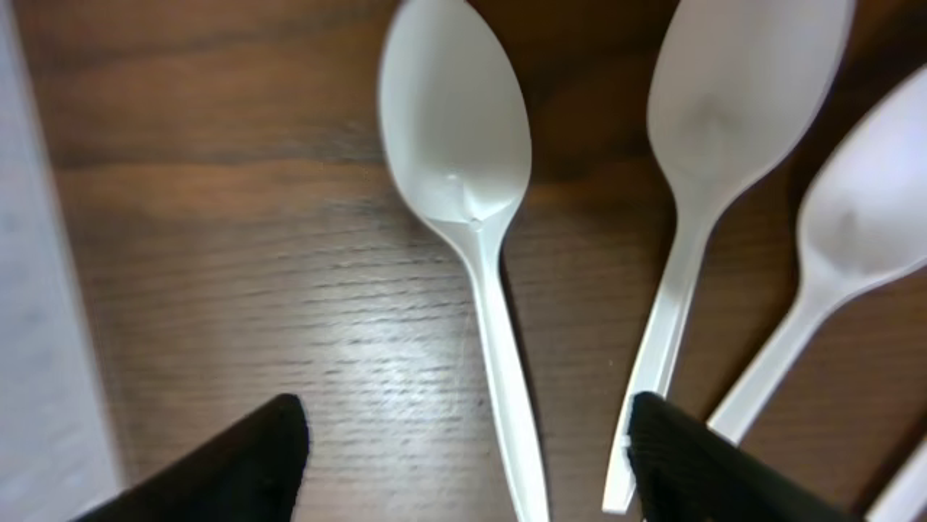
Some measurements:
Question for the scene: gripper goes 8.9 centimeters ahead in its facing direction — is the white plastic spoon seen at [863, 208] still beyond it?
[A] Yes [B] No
B
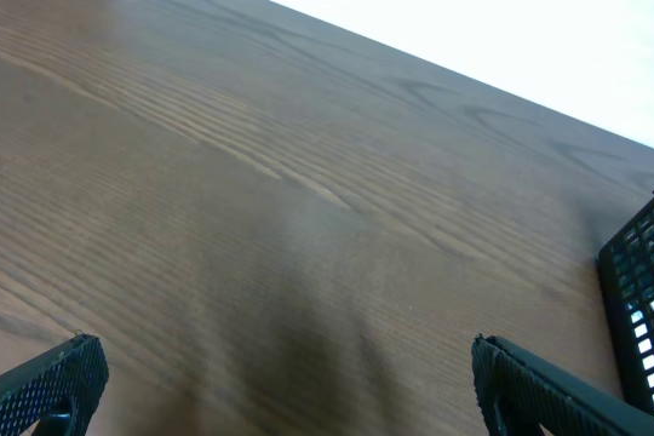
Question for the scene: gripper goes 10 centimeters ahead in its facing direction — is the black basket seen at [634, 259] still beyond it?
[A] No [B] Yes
B
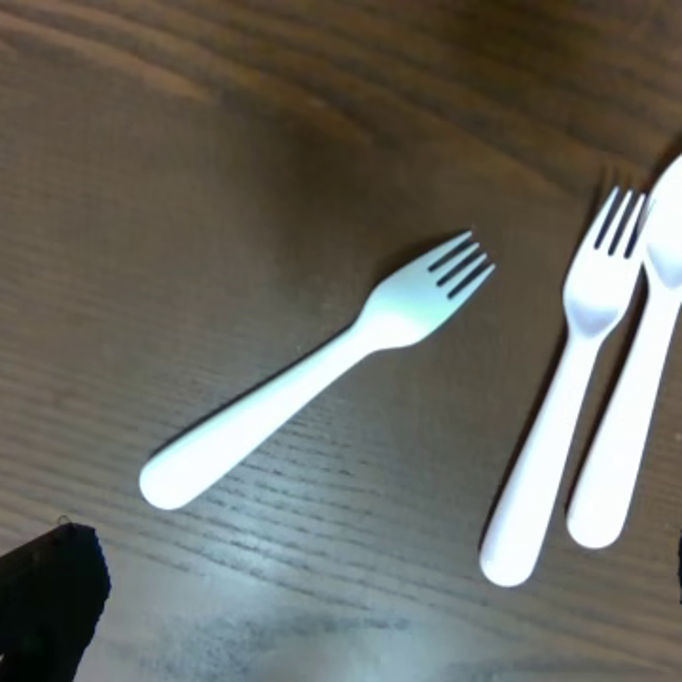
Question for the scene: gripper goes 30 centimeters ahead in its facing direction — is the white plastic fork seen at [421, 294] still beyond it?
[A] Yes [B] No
B
